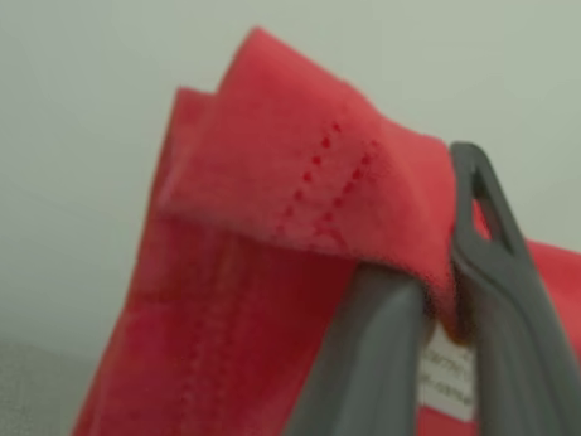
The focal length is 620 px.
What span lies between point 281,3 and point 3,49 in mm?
210

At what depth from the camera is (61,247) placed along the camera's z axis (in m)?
0.580

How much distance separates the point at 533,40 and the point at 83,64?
0.390m

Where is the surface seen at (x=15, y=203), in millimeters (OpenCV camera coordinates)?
(-222, -15, 562)

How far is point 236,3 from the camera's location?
1.633ft

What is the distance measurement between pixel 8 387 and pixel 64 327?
0.579 feet

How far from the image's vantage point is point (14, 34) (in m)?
0.488

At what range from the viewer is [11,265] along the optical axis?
586 mm

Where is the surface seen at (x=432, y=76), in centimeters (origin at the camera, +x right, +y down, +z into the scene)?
(13.0, -13.0, 54.6)

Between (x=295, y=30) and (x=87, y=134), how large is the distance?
18.9cm

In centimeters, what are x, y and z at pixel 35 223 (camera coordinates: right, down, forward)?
(-20.8, 0.2, 57.0)

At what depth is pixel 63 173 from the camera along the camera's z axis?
1.809 feet

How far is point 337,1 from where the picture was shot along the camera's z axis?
50.8 centimetres

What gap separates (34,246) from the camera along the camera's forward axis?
57.9 cm

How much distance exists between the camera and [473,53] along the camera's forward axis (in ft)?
1.755

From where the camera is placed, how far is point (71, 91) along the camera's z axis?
1.700 ft
